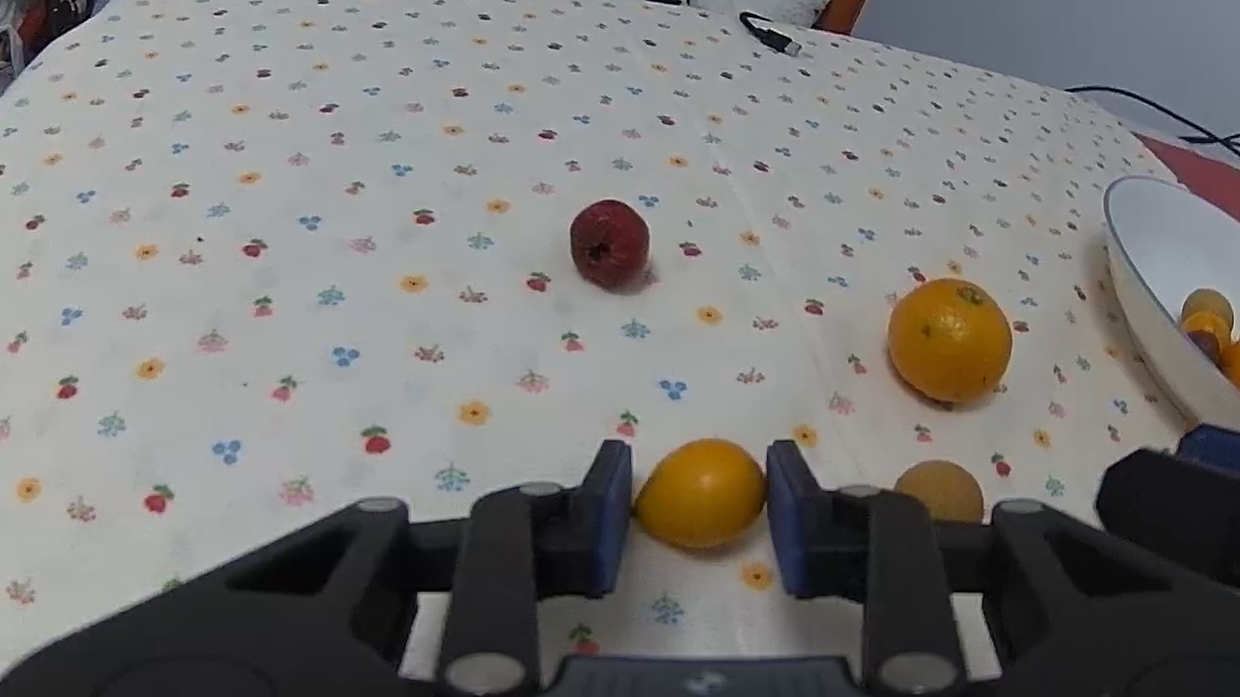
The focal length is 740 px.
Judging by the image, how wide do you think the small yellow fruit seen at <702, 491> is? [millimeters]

26 millimeters.

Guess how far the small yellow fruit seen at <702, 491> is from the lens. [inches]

6.1 inches.

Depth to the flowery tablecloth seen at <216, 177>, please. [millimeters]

215 millimeters.

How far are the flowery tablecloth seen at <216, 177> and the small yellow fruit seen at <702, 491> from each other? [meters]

0.197 meters.

